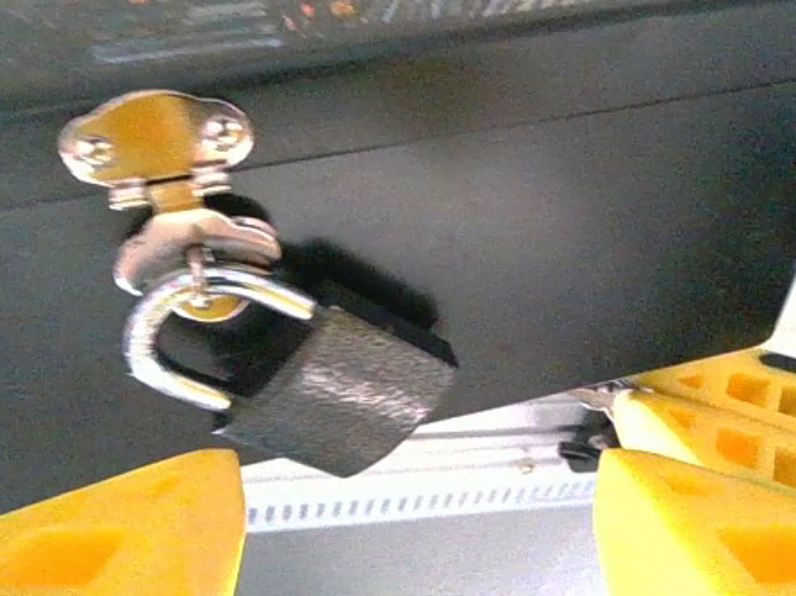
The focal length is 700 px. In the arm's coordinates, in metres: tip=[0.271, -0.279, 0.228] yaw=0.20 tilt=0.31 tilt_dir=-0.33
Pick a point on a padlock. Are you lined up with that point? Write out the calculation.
Padlock: at (334, 388)
Spot straight below the gripper: (380, 361)
Gap right in the picture: about -0.008 m
Gap up in the picture: about -0.004 m
Picture right, in the arm's axes = (cos(yaw), sin(yaw)) = (cos(0.20), sin(0.20)) = (0.980, 0.199)
Picture up, in the arm's axes = (-sin(yaw), cos(yaw)) = (-0.199, 0.980)
Move = gap right * picture right + gap up * picture up = -0.008 * (0.980, 0.199) + (-0.004) * (-0.199, 0.980) = (-0.007, -0.006) m
New position = tip + move = (0.271, -0.279) + (-0.007, -0.006) = (0.264, -0.285) m
Distance to move = sqrt((-0.007)^2 + (-0.006)^2) = 0.009 m
Lined up (within 0.02 m)? 0.009 < 0.02, so yes
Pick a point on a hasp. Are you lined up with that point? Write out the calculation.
Hasp: at (159, 136)
Spot straight below the gripper: (380, 361)
Gap right in the picture: about -0.026 m
Gap up in the picture: about 0.040 m
Picture right, in the arm's axes = (cos(yaw), sin(yaw)) = (cos(0.20), sin(0.20)) = (0.980, 0.199)
Picture up, in the arm's axes = (-sin(yaw), cos(yaw)) = (-0.199, 0.980)
Move = gap right * picture right + gap up * picture up = -0.026 * (0.980, 0.199) + 0.040 * (-0.199, 0.980) = (-0.033, 0.034) m
New position = tip + move = (0.271, -0.279) + (-0.033, 0.034) = (0.238, -0.245) m
Distance to move = sqrt((-0.033)^2 + 0.034^2) = 0.047 m
Lined up (within 0.02 m)? 0.047 >= 0.02, so no
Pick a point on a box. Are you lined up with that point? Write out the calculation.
Box: at (604, 200)
Spot straight below the gripper: (380, 361)
Gap right in the picture: about 0.040 m
Gap up in the picture: about 0.018 m
Picture right, in the arm's axes = (cos(yaw), sin(yaw)) = (cos(0.20), sin(0.20)) = (0.980, 0.199)
Picture up, in the arm's axes = (-sin(yaw), cos(yaw)) = (-0.199, 0.980)
Move = gap right * picture right + gap up * picture up = 0.040 * (0.980, 0.199) + 0.018 * (-0.199, 0.980) = (0.036, 0.026) m
New position = tip + move = (0.271, -0.279) + (0.036, 0.026) = (0.307, -0.253) m
Distance to move = sqrt(0.036^2 + 0.026^2) = 0.044 m
Lined up (within 0.02 m)? 0.044 >= 0.02, so no
